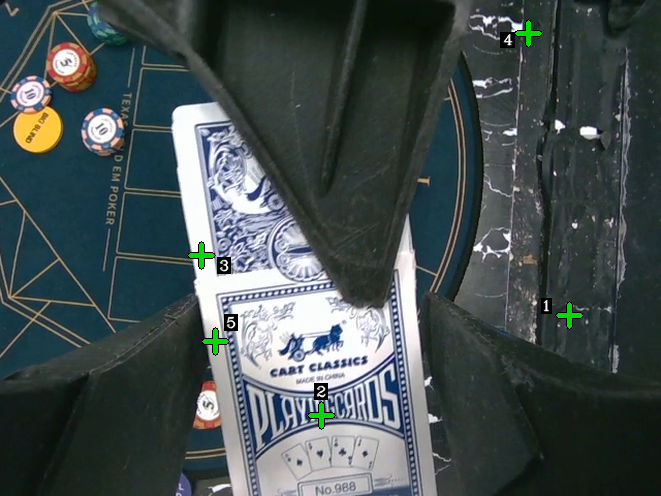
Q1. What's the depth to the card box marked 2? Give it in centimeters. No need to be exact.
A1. about 12 centimetres

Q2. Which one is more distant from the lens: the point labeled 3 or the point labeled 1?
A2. the point labeled 1

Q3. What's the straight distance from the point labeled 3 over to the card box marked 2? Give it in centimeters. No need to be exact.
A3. about 6 centimetres

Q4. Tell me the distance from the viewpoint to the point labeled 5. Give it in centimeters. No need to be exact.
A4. about 12 centimetres

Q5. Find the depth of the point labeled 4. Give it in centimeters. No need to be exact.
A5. about 39 centimetres

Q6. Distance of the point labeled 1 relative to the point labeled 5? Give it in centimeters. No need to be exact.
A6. about 37 centimetres

